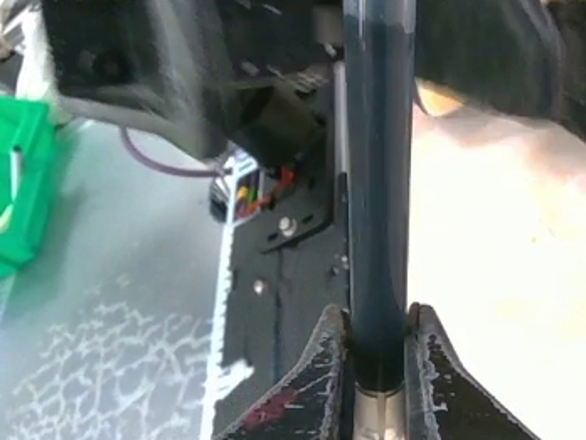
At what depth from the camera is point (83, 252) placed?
79.0 centimetres

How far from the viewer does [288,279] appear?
540 mm

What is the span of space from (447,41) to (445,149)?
38.1cm

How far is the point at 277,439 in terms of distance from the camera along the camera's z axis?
83mm

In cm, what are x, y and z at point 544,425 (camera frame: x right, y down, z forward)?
(12.6, 10.3, 34.9)

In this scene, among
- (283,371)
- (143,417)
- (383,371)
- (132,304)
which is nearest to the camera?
(383,371)

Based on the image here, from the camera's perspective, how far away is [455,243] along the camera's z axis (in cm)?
45.1

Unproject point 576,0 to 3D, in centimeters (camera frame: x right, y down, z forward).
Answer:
(11.9, -9.2, 29.2)

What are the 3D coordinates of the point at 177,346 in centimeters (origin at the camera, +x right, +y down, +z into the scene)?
(-8.7, 9.9, 58.9)

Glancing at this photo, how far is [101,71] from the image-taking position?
15.6cm

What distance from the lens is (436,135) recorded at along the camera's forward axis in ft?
1.690

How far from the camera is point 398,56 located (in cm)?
9.9

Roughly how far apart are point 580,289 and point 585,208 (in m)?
0.051

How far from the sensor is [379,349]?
0.120 meters

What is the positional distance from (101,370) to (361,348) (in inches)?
22.21

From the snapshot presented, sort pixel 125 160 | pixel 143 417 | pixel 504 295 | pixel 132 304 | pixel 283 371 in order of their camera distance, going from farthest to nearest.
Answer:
pixel 125 160 > pixel 132 304 > pixel 143 417 > pixel 283 371 > pixel 504 295

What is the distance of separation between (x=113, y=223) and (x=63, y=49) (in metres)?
0.637

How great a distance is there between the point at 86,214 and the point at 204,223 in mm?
223

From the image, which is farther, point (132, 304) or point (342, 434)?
point (132, 304)

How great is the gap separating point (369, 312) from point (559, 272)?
0.988 feet

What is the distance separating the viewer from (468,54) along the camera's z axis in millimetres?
124

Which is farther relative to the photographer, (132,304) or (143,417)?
(132,304)

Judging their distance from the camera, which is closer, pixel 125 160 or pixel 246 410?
pixel 246 410
